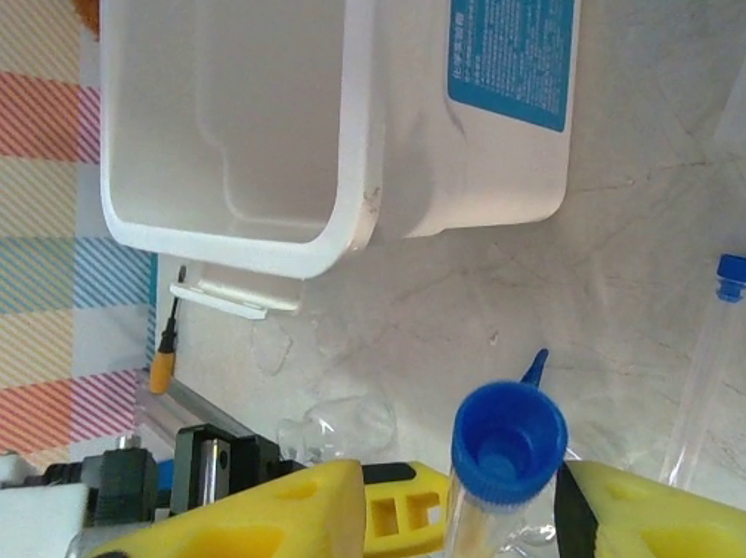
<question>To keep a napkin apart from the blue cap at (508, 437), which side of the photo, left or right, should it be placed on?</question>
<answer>left</answer>
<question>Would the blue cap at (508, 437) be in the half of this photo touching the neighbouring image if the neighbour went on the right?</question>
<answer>yes</answer>
